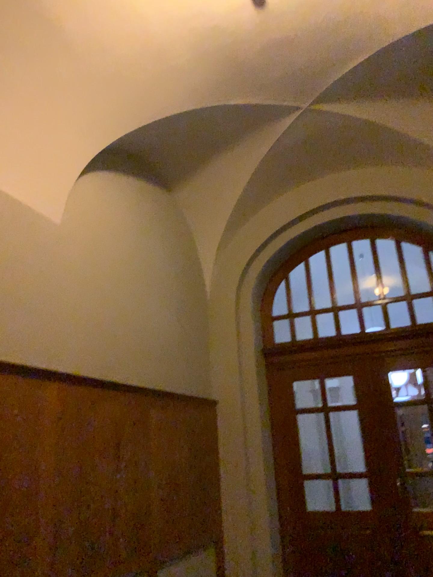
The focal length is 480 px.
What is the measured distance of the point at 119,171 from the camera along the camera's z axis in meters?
4.46

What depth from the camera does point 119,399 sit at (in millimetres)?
3754

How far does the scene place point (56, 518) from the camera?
115 inches

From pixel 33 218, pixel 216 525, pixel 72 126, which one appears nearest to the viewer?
pixel 33 218

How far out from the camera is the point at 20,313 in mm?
2992

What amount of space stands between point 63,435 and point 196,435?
2003 mm

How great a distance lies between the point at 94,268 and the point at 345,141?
9.51 feet

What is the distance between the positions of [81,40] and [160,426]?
308 cm

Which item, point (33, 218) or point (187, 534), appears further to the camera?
point (187, 534)

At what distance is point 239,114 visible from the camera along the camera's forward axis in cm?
457

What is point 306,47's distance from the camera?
3.83 m

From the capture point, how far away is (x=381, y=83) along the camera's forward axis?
424cm

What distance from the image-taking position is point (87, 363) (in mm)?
3523

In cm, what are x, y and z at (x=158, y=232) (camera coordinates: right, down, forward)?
(-59, -52, 497)

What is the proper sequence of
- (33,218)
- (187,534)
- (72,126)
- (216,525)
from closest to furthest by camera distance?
1. (33,218)
2. (72,126)
3. (187,534)
4. (216,525)

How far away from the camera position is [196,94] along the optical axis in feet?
13.4

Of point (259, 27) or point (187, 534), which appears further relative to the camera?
point (187, 534)

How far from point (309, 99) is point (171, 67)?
54.8 inches

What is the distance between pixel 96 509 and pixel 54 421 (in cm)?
72

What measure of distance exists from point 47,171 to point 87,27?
0.99 metres

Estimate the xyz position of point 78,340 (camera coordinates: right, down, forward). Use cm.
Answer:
(-98, 42, 347)

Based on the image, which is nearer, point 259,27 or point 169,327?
point 259,27

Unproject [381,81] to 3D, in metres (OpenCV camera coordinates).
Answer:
(1.44, -1.76, 4.21)
